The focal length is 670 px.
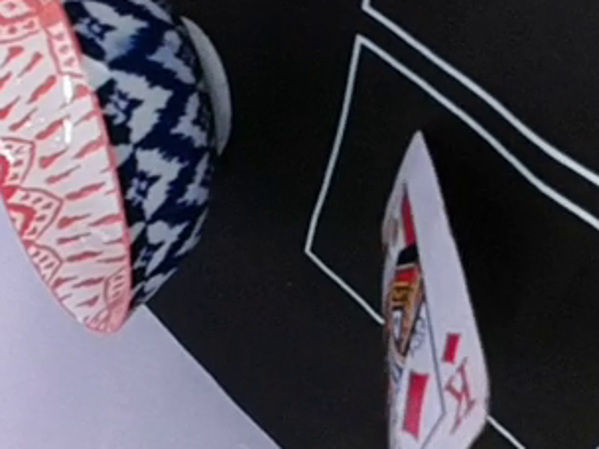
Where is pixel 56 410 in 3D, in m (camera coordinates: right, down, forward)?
(-0.112, 0.084, 0.287)

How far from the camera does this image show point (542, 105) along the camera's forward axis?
11.4 centimetres

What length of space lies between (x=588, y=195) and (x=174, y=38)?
0.100 meters

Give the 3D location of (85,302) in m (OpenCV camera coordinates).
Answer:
(-0.067, 0.024, 0.203)

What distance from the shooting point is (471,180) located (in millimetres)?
133

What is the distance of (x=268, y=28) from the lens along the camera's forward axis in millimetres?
165

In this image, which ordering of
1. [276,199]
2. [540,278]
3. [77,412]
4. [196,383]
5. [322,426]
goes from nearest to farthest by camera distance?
[540,278]
[276,199]
[322,426]
[77,412]
[196,383]

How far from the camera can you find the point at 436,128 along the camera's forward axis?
135mm

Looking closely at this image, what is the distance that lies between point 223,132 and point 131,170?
5.9cm

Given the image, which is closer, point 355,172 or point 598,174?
point 598,174

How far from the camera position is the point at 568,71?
0.107 m

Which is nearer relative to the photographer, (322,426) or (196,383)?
(322,426)

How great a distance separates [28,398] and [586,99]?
0.271m

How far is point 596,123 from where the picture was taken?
0.107 m

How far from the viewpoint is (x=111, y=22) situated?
5.51 inches

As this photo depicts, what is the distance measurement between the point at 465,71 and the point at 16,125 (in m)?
0.163

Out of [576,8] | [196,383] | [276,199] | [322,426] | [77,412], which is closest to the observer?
[576,8]

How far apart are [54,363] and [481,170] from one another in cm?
24.4

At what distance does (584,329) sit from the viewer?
12.5 centimetres

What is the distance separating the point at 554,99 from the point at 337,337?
0.103m

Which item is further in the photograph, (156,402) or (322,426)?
(156,402)

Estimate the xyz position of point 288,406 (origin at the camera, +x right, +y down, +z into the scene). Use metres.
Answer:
(-0.005, 0.063, 0.227)

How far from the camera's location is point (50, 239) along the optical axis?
222mm
